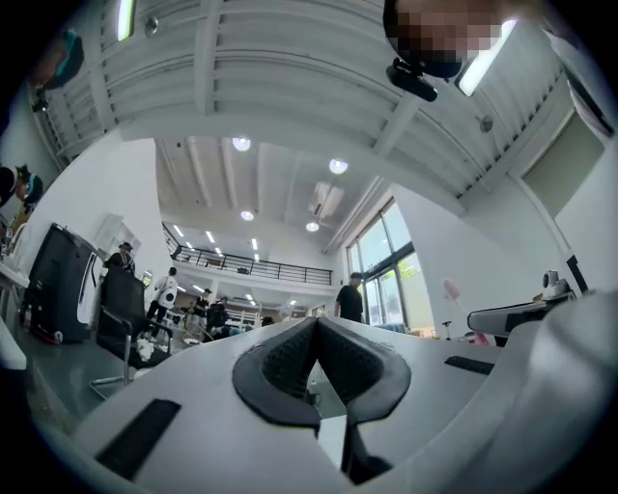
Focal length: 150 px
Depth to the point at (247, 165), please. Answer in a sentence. From the lens, the point at (247, 165) is about 4.69 m away.
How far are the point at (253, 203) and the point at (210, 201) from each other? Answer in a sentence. Going straight from the point at (253, 203) to the point at (210, 201) covers 2.20 m.
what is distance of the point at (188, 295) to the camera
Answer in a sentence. Seen from the camera, the point at (188, 295) lies at a depth of 5.79 m.
